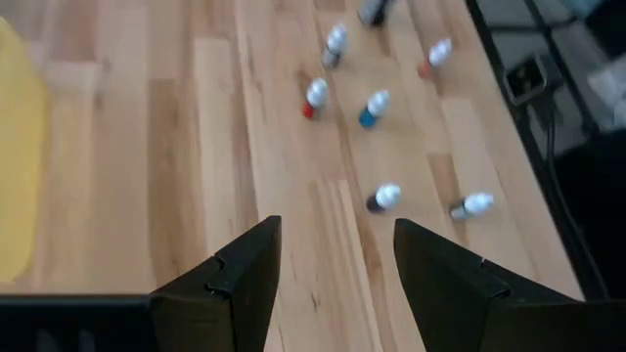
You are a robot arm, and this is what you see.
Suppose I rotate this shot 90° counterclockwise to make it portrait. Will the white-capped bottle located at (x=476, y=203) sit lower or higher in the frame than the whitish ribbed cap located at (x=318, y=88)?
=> higher
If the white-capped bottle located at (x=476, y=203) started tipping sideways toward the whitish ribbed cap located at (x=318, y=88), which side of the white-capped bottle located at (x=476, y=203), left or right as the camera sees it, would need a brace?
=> left
